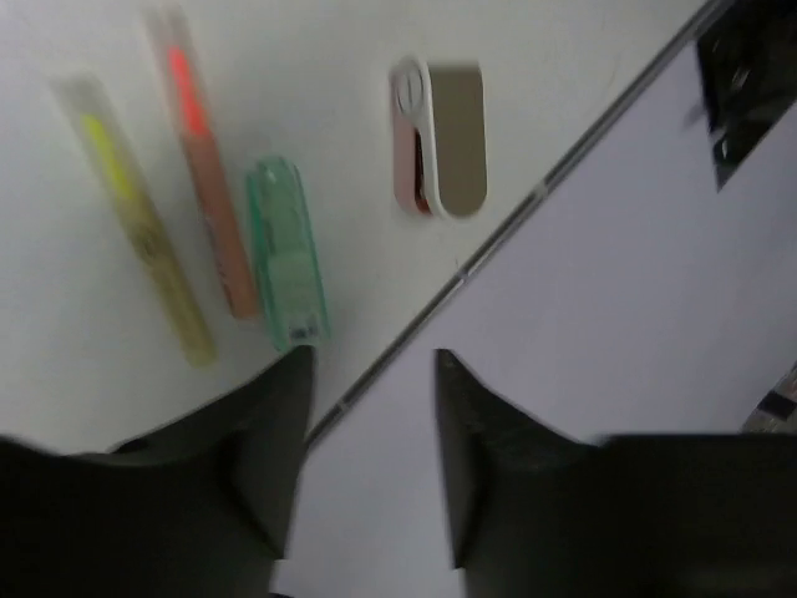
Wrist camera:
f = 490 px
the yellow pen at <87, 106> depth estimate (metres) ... 0.157
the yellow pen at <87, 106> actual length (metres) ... 0.113
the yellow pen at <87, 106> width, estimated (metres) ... 0.012
